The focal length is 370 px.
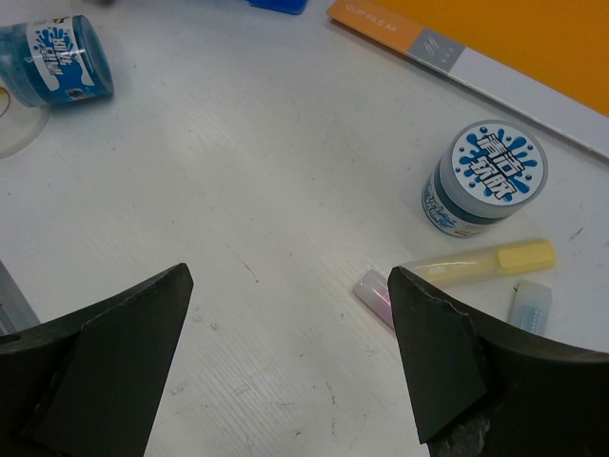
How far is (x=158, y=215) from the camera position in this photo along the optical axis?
0.32 m

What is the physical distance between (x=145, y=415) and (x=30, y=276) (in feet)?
0.90

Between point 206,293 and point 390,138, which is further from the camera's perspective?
point 390,138

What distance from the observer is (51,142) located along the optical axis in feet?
1.14

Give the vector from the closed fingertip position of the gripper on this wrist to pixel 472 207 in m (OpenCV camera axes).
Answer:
(0.116, -0.034, 0.094)

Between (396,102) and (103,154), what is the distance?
0.27 metres

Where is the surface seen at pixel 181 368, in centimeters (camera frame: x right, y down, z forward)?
(-9.5, 10.3, 28.4)

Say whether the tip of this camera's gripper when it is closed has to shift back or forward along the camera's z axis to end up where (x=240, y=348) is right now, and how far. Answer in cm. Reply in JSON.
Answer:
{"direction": "forward", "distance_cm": 13.6}

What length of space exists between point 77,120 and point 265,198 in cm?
20.1

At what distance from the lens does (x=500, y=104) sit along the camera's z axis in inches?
12.81

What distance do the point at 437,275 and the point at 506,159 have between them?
9.4 cm

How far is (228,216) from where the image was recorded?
31.5cm

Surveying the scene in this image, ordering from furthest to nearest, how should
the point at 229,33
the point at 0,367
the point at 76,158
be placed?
1. the point at 229,33
2. the point at 76,158
3. the point at 0,367

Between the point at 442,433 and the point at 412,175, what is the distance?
0.25 m

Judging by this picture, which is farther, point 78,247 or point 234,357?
point 78,247

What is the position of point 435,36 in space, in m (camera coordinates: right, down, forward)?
(0.117, -0.177, 0.332)

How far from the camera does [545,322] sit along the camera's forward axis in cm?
26.9

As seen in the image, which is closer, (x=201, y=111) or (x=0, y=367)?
(x=0, y=367)

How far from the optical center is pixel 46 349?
0.07 m

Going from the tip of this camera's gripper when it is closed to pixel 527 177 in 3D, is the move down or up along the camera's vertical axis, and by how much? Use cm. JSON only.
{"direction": "up", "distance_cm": 5.3}

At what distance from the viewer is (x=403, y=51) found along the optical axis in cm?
33.0

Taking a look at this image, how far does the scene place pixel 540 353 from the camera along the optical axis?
0.07 metres

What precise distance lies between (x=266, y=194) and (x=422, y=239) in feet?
0.44

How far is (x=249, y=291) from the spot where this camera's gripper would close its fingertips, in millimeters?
155

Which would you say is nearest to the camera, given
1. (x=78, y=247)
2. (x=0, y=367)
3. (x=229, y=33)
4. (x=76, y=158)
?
(x=0, y=367)

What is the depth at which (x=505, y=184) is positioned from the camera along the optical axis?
236 millimetres

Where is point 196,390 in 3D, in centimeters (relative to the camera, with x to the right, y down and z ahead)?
(-8.2, 11.8, 27.9)
